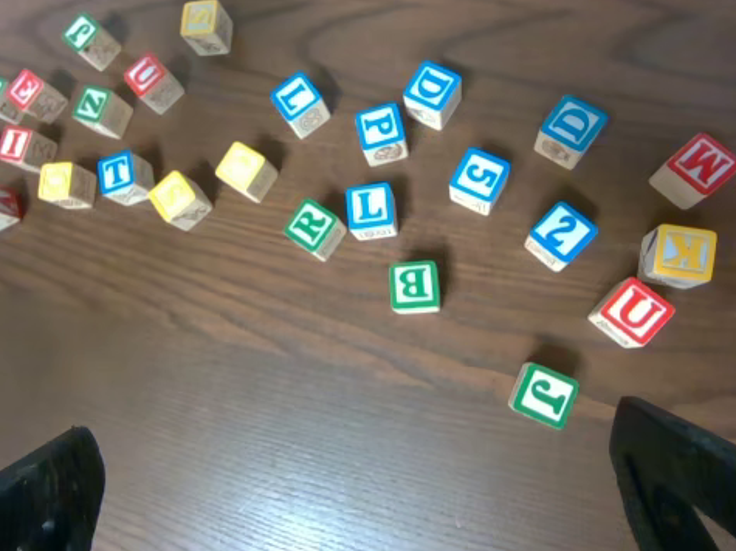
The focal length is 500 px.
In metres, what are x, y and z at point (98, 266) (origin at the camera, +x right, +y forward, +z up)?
(-0.225, 0.404, 0.007)

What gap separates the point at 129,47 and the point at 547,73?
357 mm

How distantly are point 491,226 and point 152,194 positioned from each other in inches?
9.88

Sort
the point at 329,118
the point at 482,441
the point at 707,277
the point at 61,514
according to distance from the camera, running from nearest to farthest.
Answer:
the point at 61,514 → the point at 707,277 → the point at 482,441 → the point at 329,118

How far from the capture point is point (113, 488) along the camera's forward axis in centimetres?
36.9

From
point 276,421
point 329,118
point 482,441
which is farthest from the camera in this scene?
point 329,118

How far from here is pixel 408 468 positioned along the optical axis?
336 mm

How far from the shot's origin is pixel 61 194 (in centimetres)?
38.7

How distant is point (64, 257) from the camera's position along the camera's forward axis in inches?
16.21

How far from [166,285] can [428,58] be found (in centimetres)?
27.0

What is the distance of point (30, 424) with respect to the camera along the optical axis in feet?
1.282

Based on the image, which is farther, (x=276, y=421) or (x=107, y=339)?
(x=107, y=339)

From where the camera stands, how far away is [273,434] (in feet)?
1.166

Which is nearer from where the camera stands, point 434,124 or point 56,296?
point 434,124

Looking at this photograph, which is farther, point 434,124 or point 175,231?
point 175,231

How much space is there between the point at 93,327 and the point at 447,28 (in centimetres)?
36.6

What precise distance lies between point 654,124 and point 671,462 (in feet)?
1.086

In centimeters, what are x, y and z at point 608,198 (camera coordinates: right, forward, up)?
(16.0, 34.4, 5.1)

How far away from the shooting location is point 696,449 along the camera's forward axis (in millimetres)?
75

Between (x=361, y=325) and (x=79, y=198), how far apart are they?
25.6 centimetres

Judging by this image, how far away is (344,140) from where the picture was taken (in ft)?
1.261

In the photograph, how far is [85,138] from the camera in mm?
429

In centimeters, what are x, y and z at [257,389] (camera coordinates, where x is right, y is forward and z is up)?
(-8.1, 36.3, -8.3)
